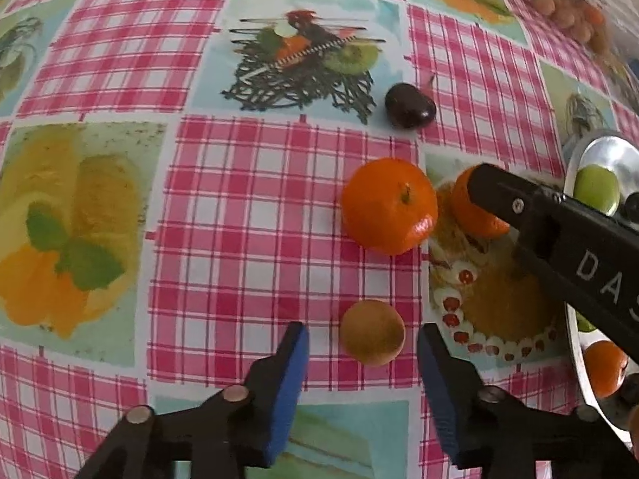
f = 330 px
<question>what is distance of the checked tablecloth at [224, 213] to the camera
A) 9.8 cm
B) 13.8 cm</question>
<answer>B) 13.8 cm</answer>
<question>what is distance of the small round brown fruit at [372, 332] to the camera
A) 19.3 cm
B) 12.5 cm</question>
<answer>B) 12.5 cm</answer>
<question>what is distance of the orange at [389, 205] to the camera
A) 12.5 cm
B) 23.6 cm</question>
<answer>A) 12.5 cm</answer>
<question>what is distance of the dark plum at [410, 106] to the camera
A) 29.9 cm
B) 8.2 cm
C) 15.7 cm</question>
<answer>C) 15.7 cm</answer>
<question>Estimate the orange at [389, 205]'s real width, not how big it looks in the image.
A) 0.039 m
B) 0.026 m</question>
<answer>A) 0.039 m</answer>
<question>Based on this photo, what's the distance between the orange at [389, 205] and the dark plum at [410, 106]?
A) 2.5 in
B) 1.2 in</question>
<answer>A) 2.5 in</answer>
